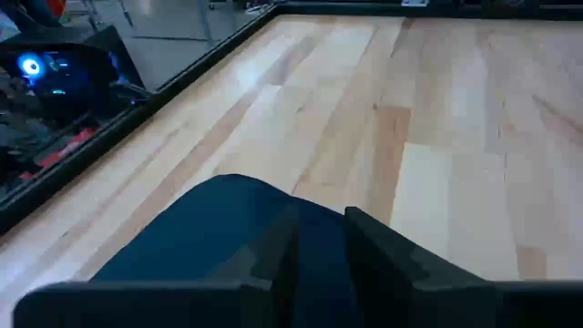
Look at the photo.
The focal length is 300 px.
In this picture, how far from the camera is the point at x=278, y=286?
6.2 cm
From this vantage point, how far off is the point at x=399, y=108?
36.5 cm
camera to the point at x=527, y=15 distance pls
55.3 cm
Guess how far the point at x=503, y=165 is from the lens.
28.3 cm
Measure the point at x=503, y=165 to the point at x=399, y=108, straight line.
13.0 cm
From this vantage point, how far off is the point at x=364, y=173?
29.3 cm
Estimate how far from the lens the point at x=566, y=136 is.
30.2 cm
How far does the point at x=111, y=193 lie from the point of view of this shot?
30.8 cm
